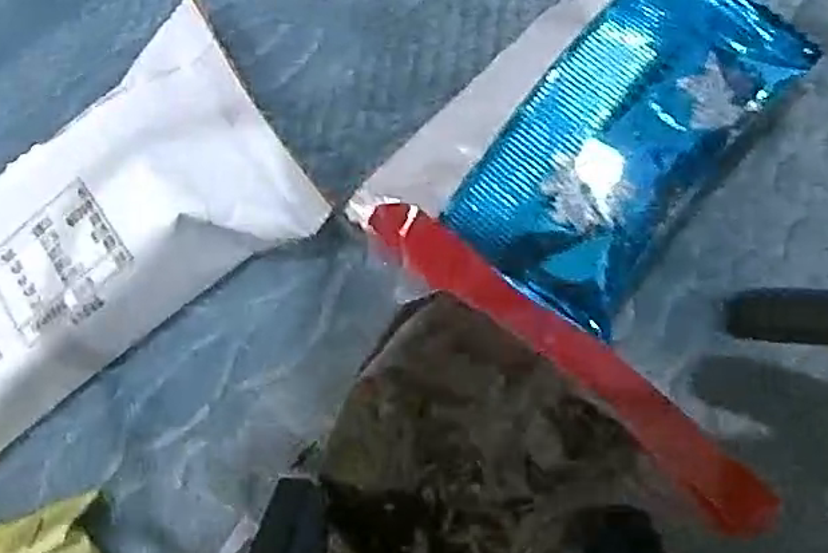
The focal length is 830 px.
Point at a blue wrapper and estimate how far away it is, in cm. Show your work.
Location: (682, 68)
Edges: (546, 74), (701, 191)
Apparent span = √((701 − 546)² + (191 − 74)²) = 194 px
Real span ≈ 3.3 cm
Depth = focal length × real span ÷ apparent span = 830 × 3.3 ÷ 194 = 14.1 cm
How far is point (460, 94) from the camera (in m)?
0.146
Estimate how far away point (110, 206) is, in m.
0.132
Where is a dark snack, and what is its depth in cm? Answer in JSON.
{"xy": [459, 455], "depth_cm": 10.8}
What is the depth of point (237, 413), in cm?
14.5
